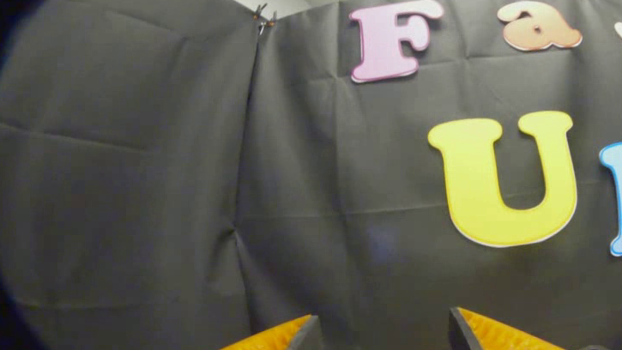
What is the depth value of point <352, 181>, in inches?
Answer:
In camera coordinates, point <352, 181> has a depth of 27 inches.
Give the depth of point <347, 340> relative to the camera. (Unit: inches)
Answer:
The camera's distance to point <347, 340> comes out to 24 inches.
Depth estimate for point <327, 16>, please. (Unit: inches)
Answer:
Point <327, 16> has a depth from the camera of 36 inches.
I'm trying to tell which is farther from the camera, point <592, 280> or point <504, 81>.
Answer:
Between point <592, 280> and point <504, 81>, the more distant from the lens is point <504, 81>.
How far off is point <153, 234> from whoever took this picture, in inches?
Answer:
By my estimate, point <153, 234> is 23 inches from the camera.
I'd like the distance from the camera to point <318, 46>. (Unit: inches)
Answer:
In camera coordinates, point <318, 46> has a depth of 34 inches.
